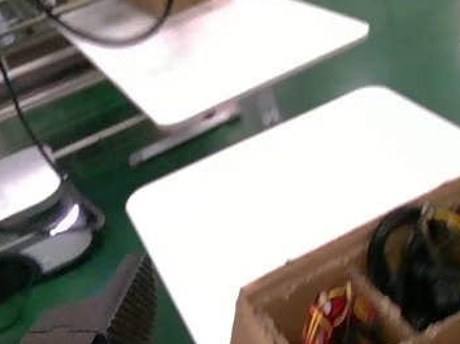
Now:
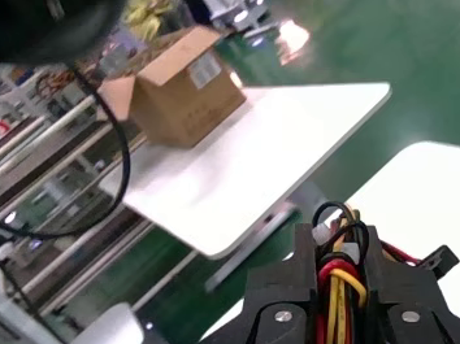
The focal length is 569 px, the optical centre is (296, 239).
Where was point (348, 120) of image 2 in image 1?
[321, 47]
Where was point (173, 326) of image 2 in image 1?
[88, 185]
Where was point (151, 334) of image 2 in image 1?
[66, 184]
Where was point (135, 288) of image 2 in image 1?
[56, 139]
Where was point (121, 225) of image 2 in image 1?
[66, 69]
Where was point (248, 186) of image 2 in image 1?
[212, 73]
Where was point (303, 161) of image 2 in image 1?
[270, 68]
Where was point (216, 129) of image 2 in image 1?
[193, 9]
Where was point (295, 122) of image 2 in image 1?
[272, 30]
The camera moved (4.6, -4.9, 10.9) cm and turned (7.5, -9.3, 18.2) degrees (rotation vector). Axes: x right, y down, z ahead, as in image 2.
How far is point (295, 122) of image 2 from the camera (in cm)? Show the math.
In image 1: (272, 30)
Lens distortion: small
With the camera's turn undone = (272, 30) rotated by (-7.5, 9.3, -18.2) degrees = (312, 113)
Shift in x = 312 - 295 = 17 px
Pixels from centre = 312 - 296 = 16 px
Depth = (focal length × move right - pixels from centre × move ahead) / shift = (569 × 4.6 - 16 × 10.9) / 17 = (2617.4 - 174.4) / 17 = 2443 / 17 = 143.7 cm
